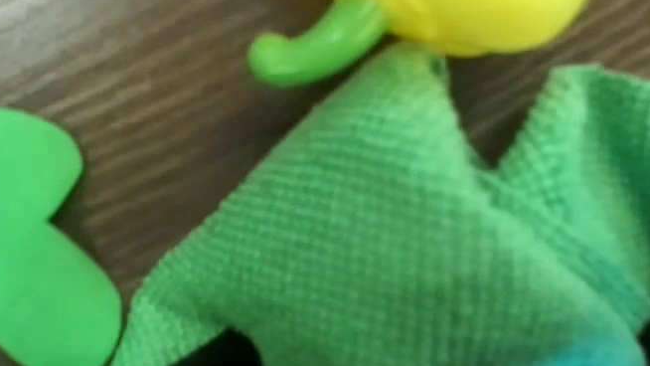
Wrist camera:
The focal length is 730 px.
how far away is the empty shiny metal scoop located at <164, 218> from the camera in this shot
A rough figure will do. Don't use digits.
Empty shiny metal scoop not visible
camera to the rumpled green towel located at <385, 271> distance pls
A rough figure will do. Don't use digits.
Twelve centimetres
